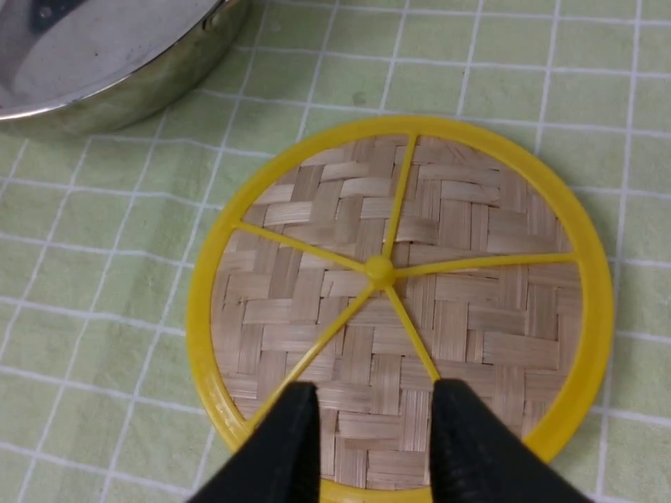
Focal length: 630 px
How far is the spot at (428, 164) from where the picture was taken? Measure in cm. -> About 35.1 centimeters.
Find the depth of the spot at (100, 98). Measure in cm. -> About 36.4 centimeters.
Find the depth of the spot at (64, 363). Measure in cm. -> About 37.0 centimeters.
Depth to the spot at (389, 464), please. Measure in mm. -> About 291 millimeters.
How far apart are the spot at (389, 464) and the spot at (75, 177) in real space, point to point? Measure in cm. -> About 27.9 centimeters.
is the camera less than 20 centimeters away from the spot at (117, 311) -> No.
